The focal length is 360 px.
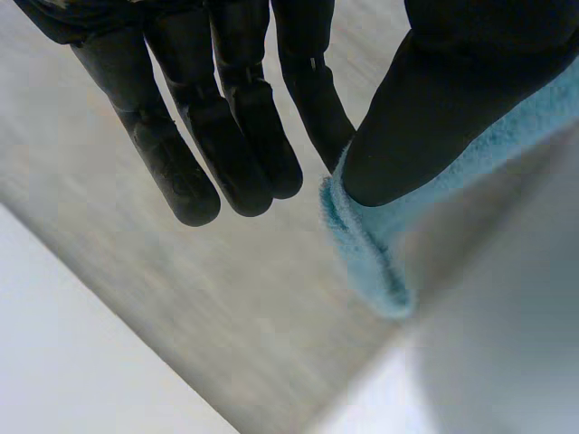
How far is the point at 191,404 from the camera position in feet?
1.689

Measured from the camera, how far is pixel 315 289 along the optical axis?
569mm

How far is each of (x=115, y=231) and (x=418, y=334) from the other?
0.512 m

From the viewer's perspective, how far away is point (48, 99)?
57.7 centimetres

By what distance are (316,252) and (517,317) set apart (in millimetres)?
284

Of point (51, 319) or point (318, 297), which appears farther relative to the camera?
point (318, 297)

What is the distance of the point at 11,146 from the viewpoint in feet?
1.884

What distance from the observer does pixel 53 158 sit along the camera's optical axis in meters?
0.574

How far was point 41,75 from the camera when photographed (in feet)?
1.898

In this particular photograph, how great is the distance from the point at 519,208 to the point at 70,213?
73.2 cm

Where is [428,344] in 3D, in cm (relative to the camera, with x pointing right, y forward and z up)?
(20.4, 52.3, -18.4)

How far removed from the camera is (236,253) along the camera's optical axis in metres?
0.571

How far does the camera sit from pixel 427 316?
0.566m

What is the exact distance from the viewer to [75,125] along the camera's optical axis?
0.576 metres

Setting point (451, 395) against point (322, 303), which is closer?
point (451, 395)

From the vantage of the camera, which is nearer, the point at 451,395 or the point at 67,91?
the point at 451,395

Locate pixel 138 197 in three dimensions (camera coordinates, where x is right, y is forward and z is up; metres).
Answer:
(-0.245, 0.573, 0.036)

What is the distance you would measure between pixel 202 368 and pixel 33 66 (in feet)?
1.857

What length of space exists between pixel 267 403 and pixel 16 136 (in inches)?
23.36

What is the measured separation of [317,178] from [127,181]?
1.011ft

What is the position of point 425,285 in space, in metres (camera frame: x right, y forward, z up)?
(0.218, 0.570, -0.105)
